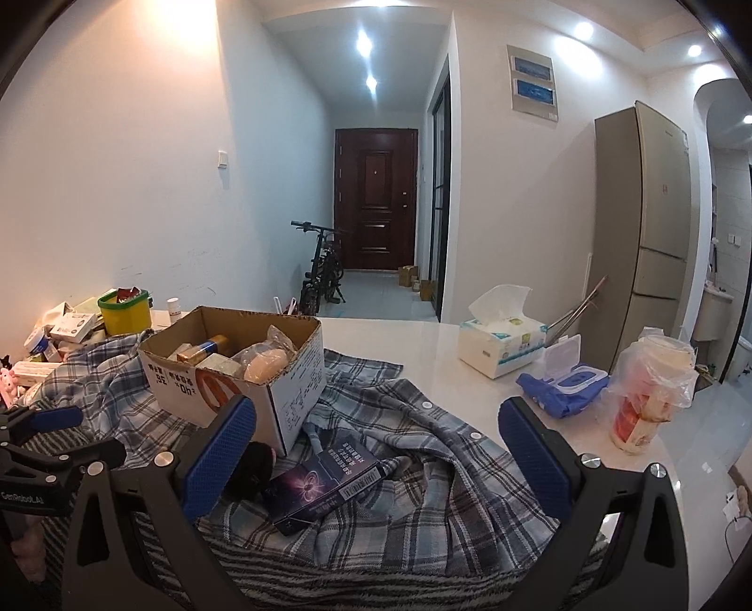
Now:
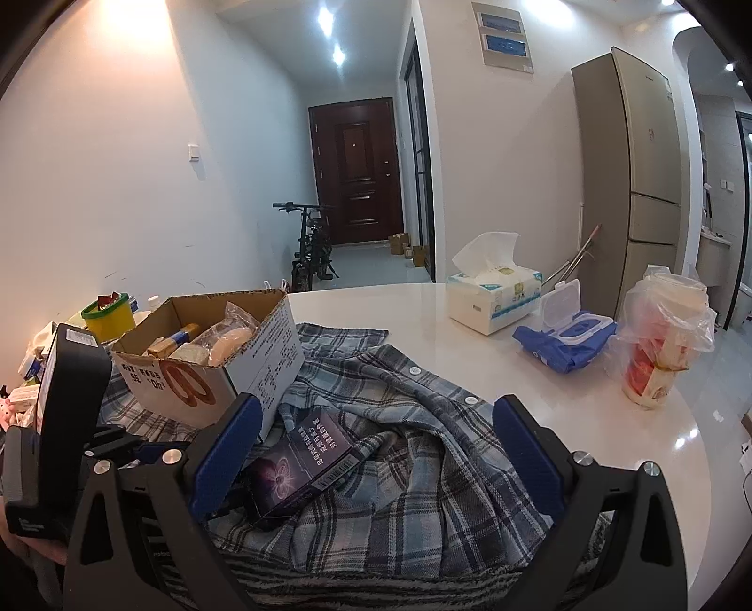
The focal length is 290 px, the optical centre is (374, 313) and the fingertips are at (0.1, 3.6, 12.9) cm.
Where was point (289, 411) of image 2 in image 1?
[314, 431]
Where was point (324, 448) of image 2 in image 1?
[353, 462]
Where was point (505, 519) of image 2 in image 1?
[501, 535]
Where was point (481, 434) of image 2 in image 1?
[482, 465]
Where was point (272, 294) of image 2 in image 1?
[306, 321]
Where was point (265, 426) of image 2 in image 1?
[289, 441]
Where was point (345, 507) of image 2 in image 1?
[365, 517]
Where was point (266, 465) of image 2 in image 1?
[295, 476]
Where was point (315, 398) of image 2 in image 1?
[338, 421]
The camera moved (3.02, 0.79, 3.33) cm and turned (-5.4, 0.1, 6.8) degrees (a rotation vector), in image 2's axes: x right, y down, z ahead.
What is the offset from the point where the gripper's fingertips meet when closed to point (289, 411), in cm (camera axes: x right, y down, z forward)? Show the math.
In image 1: (314, 431)
Lens distortion: too large to triangulate
Estimated depth ≈ 25.1 cm
Right of the camera ≈ -8.0 cm
Down from the camera ≈ 9.1 cm
Offset = (right, down, depth) − fingertips = (-8.0, 9.1, 25.1) − (0.1, 3.6, 12.9) = (-8.1, 5.5, 12.2) cm
Between the fingers? no
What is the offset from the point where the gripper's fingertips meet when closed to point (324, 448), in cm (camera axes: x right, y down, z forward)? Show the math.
In image 1: (353, 462)
Lens distortion: too large to triangulate
Estimated depth ≈ 17.9 cm
Right of the camera ≈ -3.4 cm
Down from the camera ≈ 9.1 cm
Offset = (right, down, depth) − fingertips = (-3.4, 9.1, 17.9) − (0.1, 3.6, 12.9) = (-3.5, 5.5, 5.0) cm
Between the fingers? no
